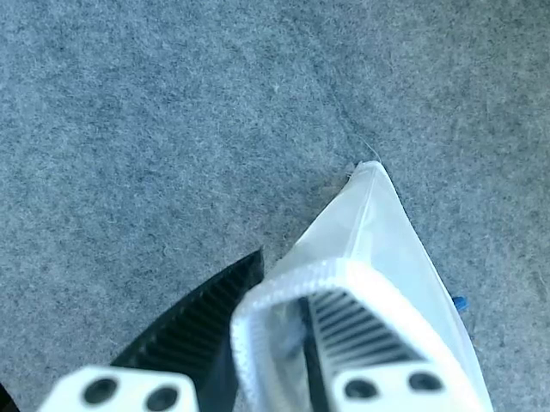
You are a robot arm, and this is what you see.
Guess how far the surface at (x=515, y=136) is from the lens. Use centimeters. Tell me briefly. Answer: Depth: 28.1 centimetres.
how far between the surface at (x=314, y=317) and the surface at (x=191, y=57)
Use centimeters. Tell me briefly. Answer: approx 21.2 centimetres
how far between the surface at (x=515, y=136) and the surface at (x=64, y=15)
Use centimeters. Answer in a sentence. Answer: It comes to 31.8 centimetres.
